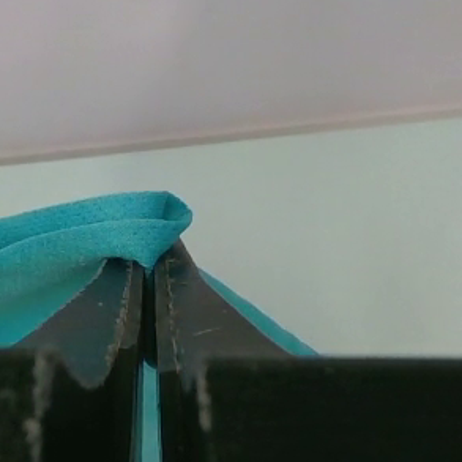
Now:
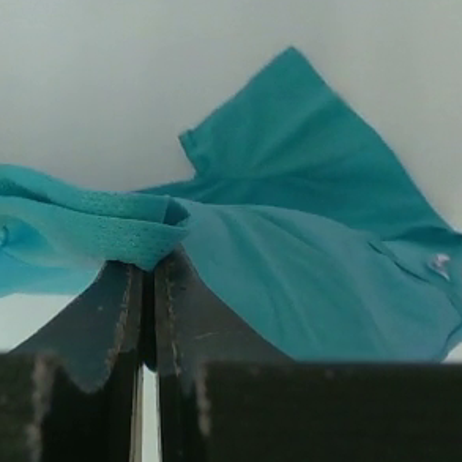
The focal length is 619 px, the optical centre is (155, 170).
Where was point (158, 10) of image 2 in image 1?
[181, 186]
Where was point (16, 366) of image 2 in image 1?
on the gripper
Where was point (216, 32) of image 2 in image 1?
[224, 200]
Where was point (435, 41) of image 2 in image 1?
[378, 206]
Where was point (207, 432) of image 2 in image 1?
on the gripper
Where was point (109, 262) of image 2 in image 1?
on the gripper
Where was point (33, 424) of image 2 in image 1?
on the gripper
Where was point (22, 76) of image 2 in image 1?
hidden
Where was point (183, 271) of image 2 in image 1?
on the gripper
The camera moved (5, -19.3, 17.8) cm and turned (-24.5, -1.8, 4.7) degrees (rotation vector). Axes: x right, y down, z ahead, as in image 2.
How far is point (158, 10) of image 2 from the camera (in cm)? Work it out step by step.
Match in image 1: (181, 186)
Lens distortion: small
Without the rotation = (181, 186) rotated by (24.5, 1.8, -4.7) degrees = (194, -96)
Shift in y = -96 − 10 = -106 px
Pixels from centre = -96 − 170 = -266 px
Depth = (focal length × move down − pixels from centre × move ahead) ÷ shift = (619 × (-19.3) − (-266) × 17.8) ÷ (-106) = (-11946.7 − (-4734.8)) ÷ (-106) = -7211.9 ÷ (-106) = 68.0 cm
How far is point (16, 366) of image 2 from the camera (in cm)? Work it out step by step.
Match in image 1: it moves with the camera, so can't triangulate
Depth ≈ 3.4 cm
